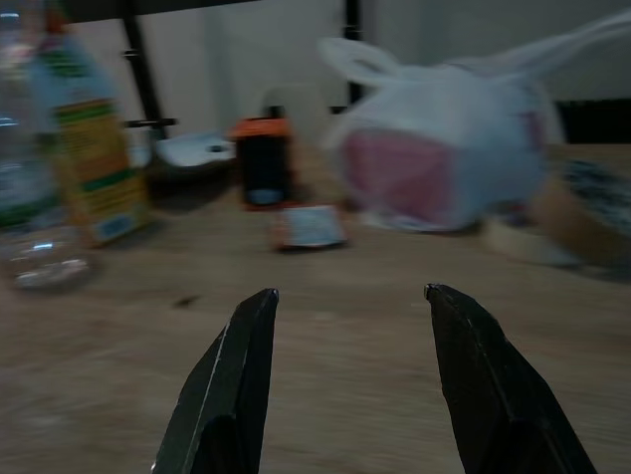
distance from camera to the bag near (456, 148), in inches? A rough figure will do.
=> 13 inches
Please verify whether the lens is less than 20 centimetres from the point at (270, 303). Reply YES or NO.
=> YES
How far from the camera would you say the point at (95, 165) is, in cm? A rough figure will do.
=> 37 centimetres
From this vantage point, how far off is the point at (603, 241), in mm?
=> 272 millimetres
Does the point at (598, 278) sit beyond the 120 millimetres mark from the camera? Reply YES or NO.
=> YES
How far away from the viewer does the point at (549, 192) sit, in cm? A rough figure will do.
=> 29 centimetres
